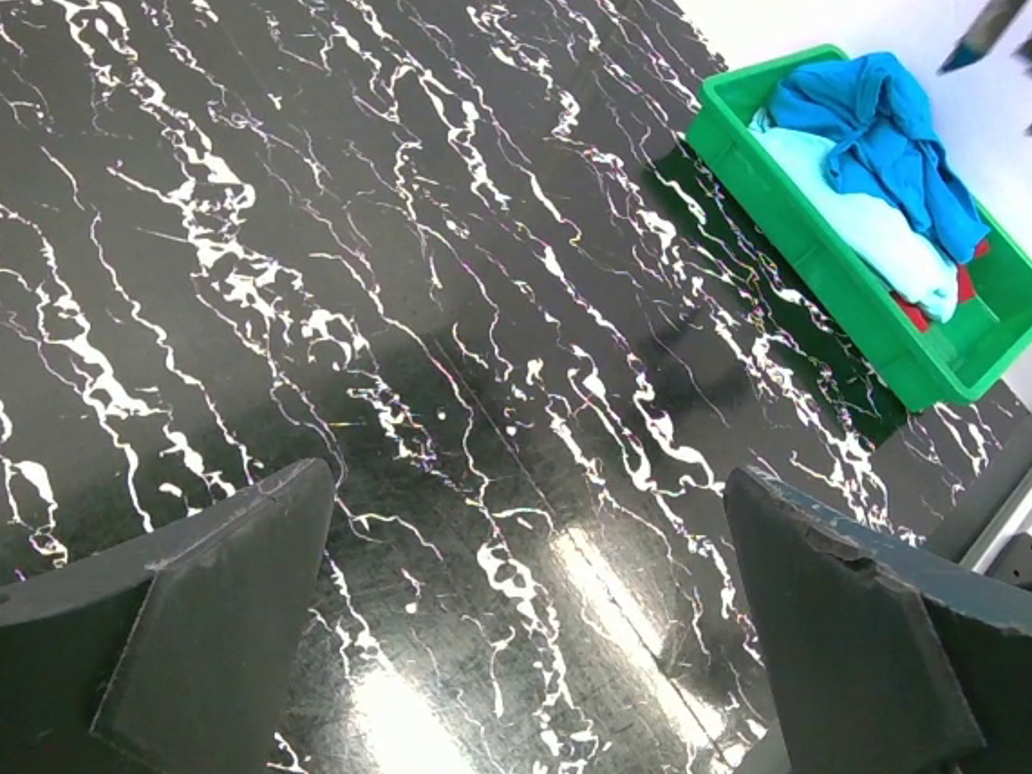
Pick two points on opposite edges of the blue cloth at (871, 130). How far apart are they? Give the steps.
Real size ≈ 24.2 cm
Edges: (811, 64), (975, 245)
Apparent size = √((975 - 811)² + (245 - 64)²) = 244 px
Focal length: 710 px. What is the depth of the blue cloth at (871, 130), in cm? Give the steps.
Depth = focal length × real size / apparent size = 710 × 24.2 / 244 = 70.4 cm
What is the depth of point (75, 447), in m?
0.380
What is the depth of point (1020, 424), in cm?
70.1
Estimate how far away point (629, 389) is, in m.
0.536
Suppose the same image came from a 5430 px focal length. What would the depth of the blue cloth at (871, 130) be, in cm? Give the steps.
Depth = focal length × real size / apparent size = 5430 × 24.2 / 244 = 538.5 cm
